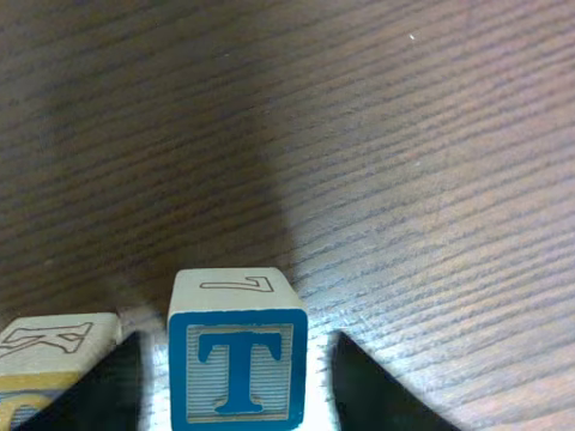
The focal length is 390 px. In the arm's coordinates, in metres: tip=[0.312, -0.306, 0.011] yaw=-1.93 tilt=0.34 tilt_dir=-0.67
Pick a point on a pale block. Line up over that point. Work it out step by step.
Pale block: pixel (237, 321)
Spot straight below the gripper: (229, 353)
Gap right in the picture ≈ 0.000 m
Gap up in the picture ≈ 0.013 m
Picture right, in the arm's axes = (cos(yaw), sin(yaw)) = (cos(-1.93), sin(-1.93)) = (-0.352, -0.936)
Picture up, in the arm's axes = (-sin(yaw), cos(yaw)) = (0.936, -0.352)
Move = gap right × picture right + gap up × picture up = 0.000 × (-0.352, -0.936) + 0.013 × (0.936, -0.352) = (0.012, -0.005) m
Goal = tip + move = (0.312, -0.306) + (0.012, -0.005) = (0.324, -0.311) m
Length of the move = √(0.012² + (-0.005)²) = 0.013 m
Lined up to begin with (within 0.02 m)? 0.013 < 0.02, so yes
